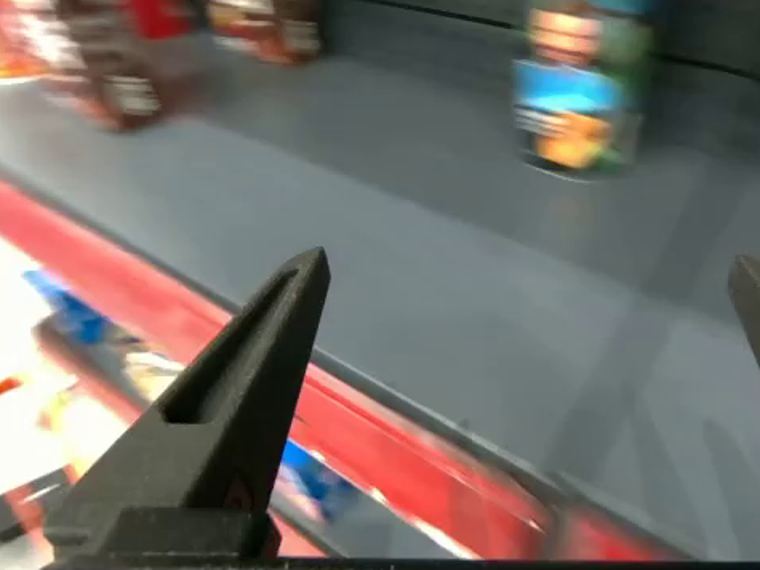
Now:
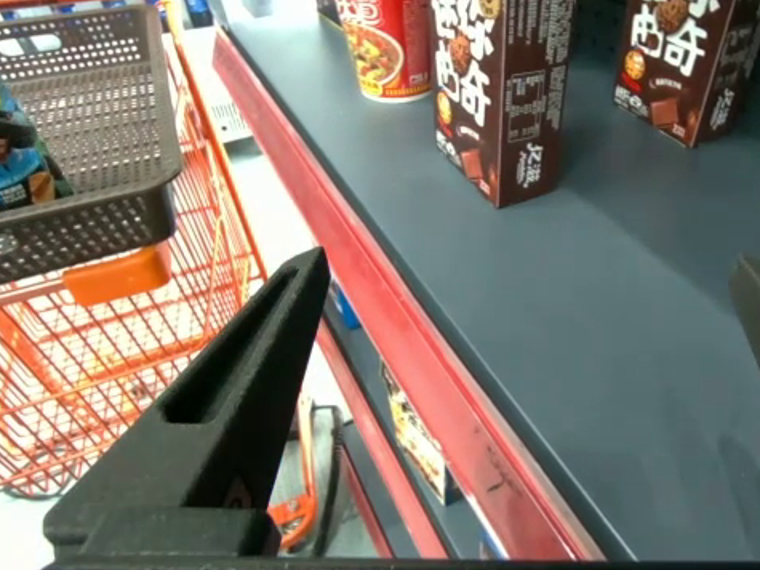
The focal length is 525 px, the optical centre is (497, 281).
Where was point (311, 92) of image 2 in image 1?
out of view
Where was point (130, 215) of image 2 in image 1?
out of view
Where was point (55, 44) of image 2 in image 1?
out of view
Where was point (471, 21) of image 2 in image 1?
out of view
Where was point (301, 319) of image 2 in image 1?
on the gripper
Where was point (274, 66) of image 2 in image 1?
out of view
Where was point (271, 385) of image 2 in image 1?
on the gripper
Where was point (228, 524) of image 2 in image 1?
on the gripper
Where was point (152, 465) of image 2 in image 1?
on the gripper
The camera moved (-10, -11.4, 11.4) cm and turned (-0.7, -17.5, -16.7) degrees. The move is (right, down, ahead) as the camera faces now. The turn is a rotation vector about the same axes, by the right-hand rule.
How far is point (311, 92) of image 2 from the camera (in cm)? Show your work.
Match in image 1: out of view, so can't triangulate
Depth by eye ≈ 47.0 cm
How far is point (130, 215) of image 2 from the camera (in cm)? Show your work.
Match in image 1: out of view, so can't triangulate
Depth by eye ≈ 46.1 cm
